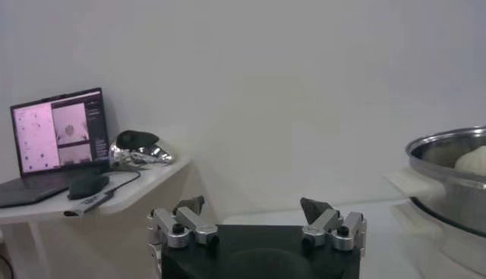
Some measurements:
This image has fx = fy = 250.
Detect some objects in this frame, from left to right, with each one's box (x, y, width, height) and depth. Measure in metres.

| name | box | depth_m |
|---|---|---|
| laptop | [0, 88, 109, 120] | 0.815 |
| black computer mouse | [68, 175, 41, 24] | 0.529 |
| silver steamer pot | [406, 127, 80, 110] | 0.288 |

